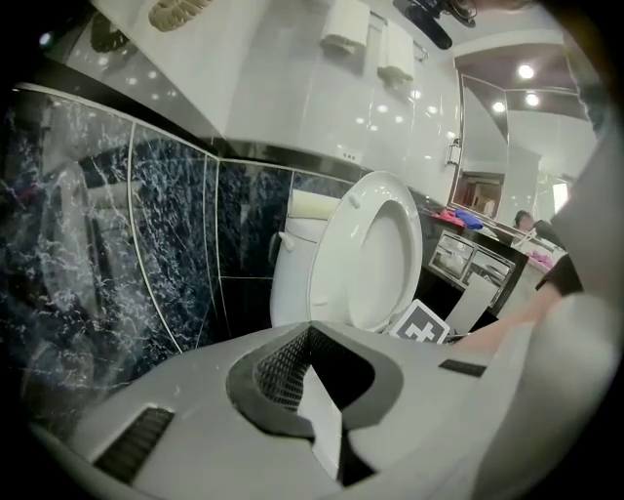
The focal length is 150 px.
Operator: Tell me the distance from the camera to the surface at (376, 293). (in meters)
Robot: Approximately 0.384 m
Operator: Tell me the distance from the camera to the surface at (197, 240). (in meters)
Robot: Approximately 0.289 m
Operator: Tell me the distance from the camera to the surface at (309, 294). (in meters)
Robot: Approximately 0.284 m
